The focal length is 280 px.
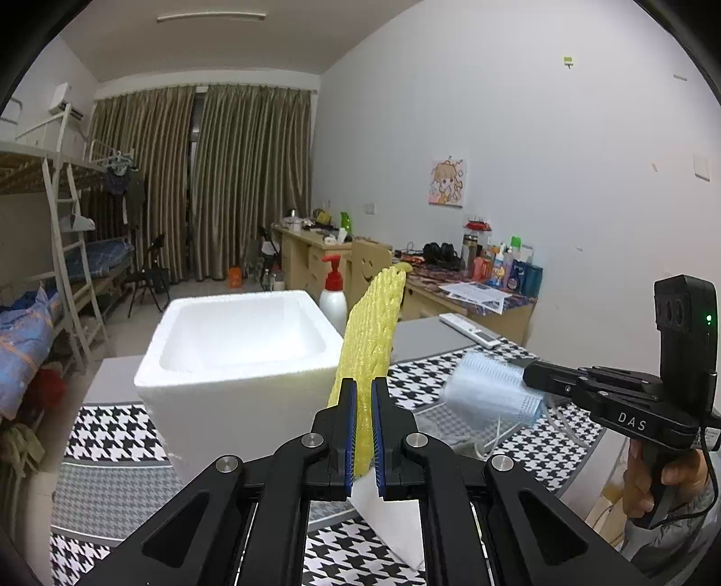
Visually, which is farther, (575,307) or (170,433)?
(575,307)

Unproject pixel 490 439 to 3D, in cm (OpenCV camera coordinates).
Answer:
(17.4, 17.0, 32.0)

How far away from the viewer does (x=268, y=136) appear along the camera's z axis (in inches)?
119.61

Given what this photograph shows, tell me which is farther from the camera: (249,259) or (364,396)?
(249,259)

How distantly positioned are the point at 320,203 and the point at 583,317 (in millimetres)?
3180

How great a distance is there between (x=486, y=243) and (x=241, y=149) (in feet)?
10.797

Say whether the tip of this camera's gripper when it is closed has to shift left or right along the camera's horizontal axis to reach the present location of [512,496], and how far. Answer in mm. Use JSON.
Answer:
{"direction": "right", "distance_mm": 37}

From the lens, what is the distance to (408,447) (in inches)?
2.82

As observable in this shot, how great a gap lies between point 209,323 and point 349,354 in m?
0.236

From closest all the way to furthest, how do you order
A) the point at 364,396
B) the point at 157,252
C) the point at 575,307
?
the point at 364,396 < the point at 575,307 < the point at 157,252

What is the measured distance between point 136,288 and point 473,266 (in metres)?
3.147

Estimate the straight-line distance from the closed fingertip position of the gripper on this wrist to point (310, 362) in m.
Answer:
0.080

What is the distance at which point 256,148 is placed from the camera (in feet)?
9.945

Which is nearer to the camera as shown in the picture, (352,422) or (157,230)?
(352,422)

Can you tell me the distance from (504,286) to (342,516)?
1268mm

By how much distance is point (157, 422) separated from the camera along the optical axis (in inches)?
6.02

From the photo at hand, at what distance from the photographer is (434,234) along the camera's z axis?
5.698 ft

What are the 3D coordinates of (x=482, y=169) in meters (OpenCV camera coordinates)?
(0.676, -0.812, 1.307)

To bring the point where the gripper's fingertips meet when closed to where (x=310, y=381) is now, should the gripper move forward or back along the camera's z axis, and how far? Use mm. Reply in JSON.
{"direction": "forward", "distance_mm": 66}

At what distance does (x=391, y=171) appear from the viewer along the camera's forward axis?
2014 mm

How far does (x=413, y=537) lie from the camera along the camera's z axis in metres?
0.199

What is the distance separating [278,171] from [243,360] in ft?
12.252

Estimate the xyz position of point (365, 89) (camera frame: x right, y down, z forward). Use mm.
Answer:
(25, -2280, 2135)

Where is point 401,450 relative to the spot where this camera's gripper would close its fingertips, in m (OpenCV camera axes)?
(0.011, 0.005, -0.057)

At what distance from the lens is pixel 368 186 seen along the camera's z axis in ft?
7.666

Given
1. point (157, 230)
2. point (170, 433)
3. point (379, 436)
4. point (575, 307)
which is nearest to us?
point (379, 436)

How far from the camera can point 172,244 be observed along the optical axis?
293.3cm
